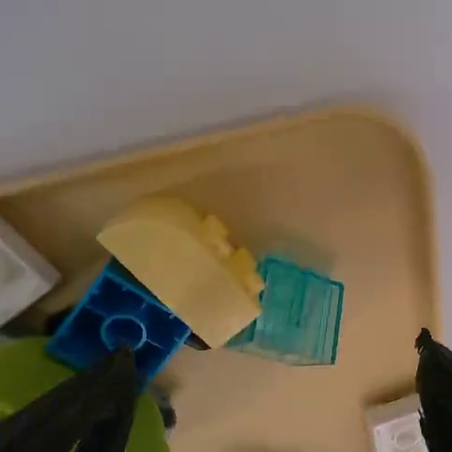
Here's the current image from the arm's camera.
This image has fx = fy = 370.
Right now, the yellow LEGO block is forty-one millimetres from the gripper tips.
